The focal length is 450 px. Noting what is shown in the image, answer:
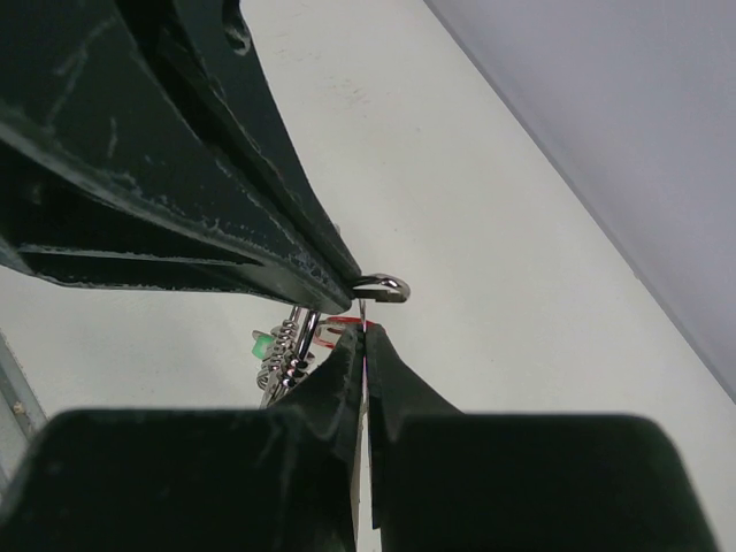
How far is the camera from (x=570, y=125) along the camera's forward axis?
2.156ft

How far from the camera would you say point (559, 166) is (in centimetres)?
69.1

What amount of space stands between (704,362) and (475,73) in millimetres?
551

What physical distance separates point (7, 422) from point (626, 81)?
765 mm

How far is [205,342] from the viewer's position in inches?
17.19

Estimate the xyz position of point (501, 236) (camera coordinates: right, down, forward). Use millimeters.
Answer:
(178, -58, 603)

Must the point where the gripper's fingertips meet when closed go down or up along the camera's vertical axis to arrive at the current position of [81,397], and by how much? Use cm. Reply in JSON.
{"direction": "down", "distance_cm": 8.6}

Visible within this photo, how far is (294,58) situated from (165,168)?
607 mm

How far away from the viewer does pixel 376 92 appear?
0.625 metres

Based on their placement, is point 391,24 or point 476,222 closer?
point 476,222

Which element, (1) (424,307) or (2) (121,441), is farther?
(1) (424,307)

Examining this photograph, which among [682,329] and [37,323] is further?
[682,329]

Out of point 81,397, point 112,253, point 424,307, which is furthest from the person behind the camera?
point 424,307

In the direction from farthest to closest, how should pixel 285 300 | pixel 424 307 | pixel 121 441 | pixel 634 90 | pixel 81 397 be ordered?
pixel 634 90
pixel 424 307
pixel 81 397
pixel 285 300
pixel 121 441

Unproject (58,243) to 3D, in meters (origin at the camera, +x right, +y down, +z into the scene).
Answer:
(-0.064, -0.007, 0.091)

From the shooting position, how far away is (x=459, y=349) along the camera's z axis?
0.523 m

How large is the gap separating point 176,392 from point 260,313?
0.358ft

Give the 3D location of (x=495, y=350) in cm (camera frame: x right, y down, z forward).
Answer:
(15.0, 8.5, 53.7)

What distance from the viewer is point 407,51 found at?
0.673 meters

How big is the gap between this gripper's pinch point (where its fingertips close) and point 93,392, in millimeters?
352

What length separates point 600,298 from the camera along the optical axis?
2.031ft

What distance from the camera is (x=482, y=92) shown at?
0.690 m

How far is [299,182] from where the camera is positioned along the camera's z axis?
101 millimetres

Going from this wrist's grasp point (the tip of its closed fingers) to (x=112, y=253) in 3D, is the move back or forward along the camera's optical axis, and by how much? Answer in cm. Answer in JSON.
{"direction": "back", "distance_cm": 5.4}

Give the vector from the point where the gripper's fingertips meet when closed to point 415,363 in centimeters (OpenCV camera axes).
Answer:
(5.3, 7.7, 34.9)

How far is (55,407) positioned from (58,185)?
37.6 cm

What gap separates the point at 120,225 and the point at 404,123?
0.571 metres
